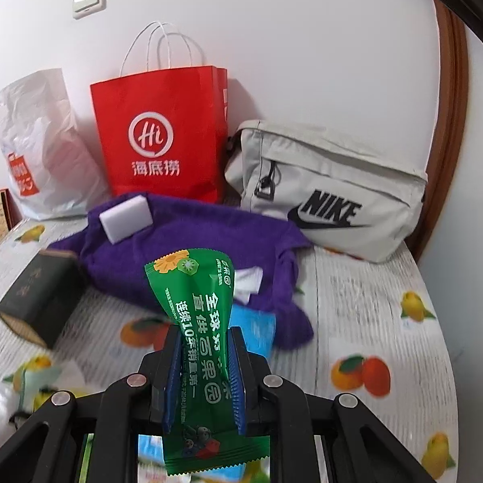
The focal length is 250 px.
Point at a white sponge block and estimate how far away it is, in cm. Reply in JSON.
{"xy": [124, 220], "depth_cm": 39.2}
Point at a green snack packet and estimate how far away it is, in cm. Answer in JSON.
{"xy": [191, 282], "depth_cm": 13.2}
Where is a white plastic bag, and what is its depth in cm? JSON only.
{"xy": [57, 180], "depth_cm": 40.0}
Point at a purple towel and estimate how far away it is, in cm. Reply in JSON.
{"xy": [254, 240], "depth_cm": 39.6}
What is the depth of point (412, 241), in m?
0.473
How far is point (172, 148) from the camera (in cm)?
39.4
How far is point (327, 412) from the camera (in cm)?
6.4
